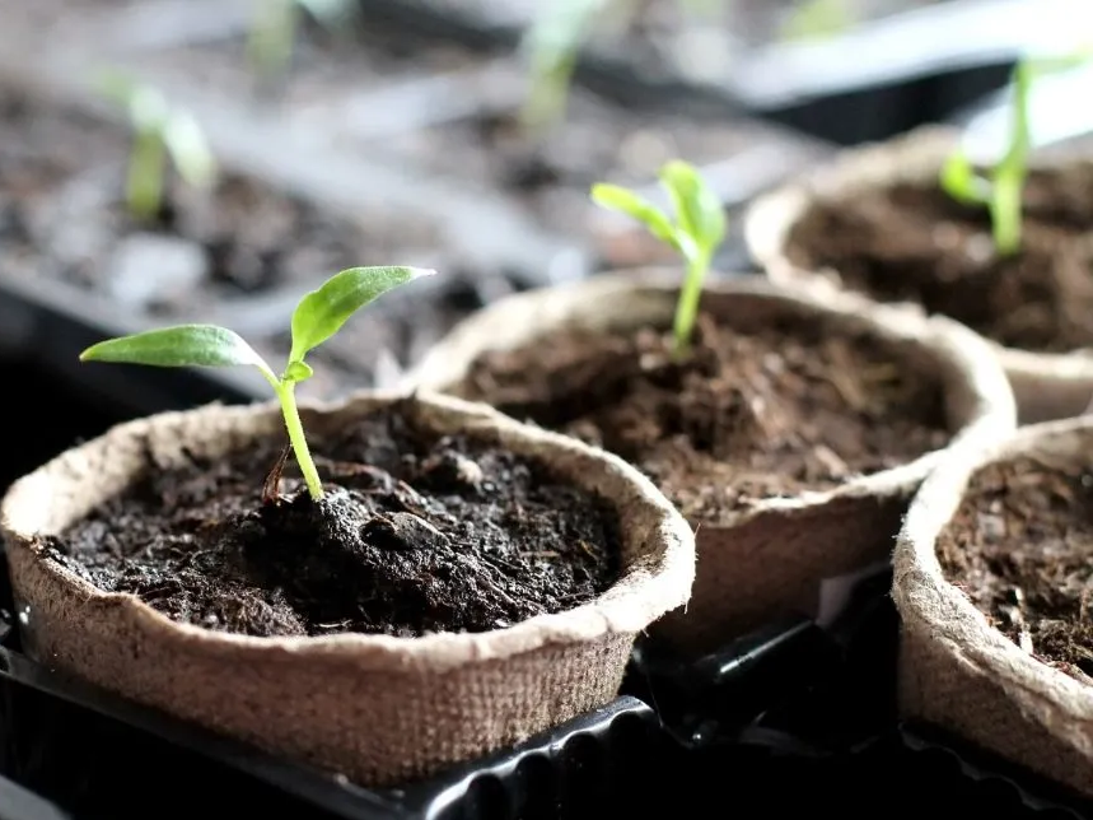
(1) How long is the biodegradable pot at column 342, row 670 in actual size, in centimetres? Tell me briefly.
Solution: Estimated 7.6 centimetres.
